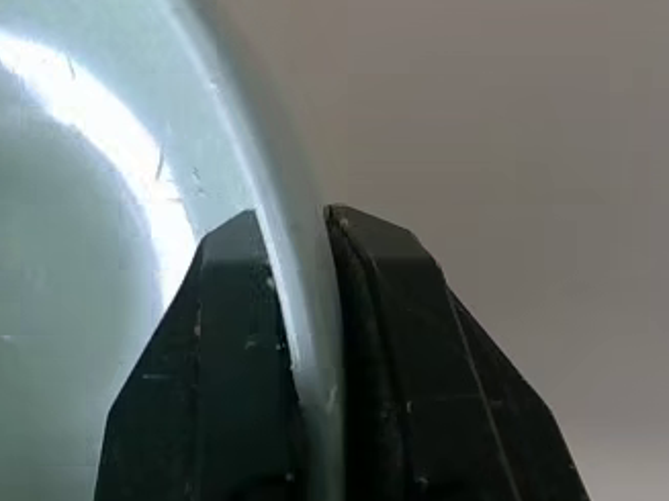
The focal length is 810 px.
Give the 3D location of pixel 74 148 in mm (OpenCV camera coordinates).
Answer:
(-39, -15, 118)

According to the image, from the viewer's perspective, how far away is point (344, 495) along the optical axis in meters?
0.07

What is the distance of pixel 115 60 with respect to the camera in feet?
0.35

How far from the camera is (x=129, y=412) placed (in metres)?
0.06

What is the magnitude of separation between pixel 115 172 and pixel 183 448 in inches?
2.57

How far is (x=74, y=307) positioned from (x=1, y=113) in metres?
0.03

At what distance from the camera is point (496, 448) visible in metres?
0.07

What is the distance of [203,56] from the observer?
6.4 cm

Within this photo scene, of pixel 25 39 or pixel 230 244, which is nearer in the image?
pixel 230 244

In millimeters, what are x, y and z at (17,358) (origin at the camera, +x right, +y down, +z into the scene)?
(-53, 18, 131)

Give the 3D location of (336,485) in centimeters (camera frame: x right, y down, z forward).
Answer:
(0.0, 1.9, 7.0)

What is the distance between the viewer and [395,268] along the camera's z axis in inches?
2.94

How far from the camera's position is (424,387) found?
0.219 feet

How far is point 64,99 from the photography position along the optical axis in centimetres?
11.5

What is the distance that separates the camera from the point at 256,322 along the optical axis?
0.07 meters

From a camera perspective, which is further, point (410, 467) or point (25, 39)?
point (25, 39)

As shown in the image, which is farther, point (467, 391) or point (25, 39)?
point (25, 39)

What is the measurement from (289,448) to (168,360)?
12 mm

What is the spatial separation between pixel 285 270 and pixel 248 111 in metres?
0.01
